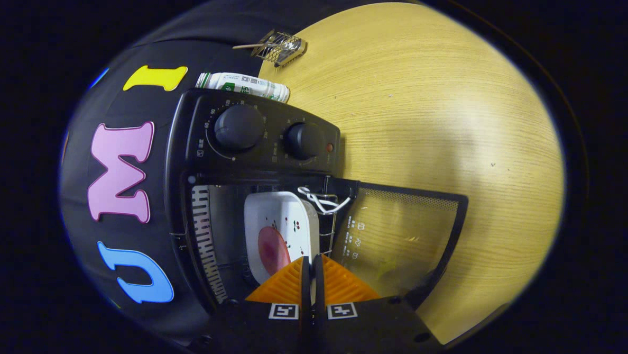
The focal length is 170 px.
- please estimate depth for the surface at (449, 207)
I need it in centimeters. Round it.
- 13cm
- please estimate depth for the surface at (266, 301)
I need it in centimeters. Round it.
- 7cm
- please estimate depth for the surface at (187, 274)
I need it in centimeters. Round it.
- 9cm
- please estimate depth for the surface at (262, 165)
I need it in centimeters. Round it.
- 13cm
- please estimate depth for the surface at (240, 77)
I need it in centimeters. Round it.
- 25cm
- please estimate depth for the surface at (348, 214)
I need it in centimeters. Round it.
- 22cm
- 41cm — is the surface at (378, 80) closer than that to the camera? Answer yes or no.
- yes
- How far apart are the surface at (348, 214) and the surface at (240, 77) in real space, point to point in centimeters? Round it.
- 32cm
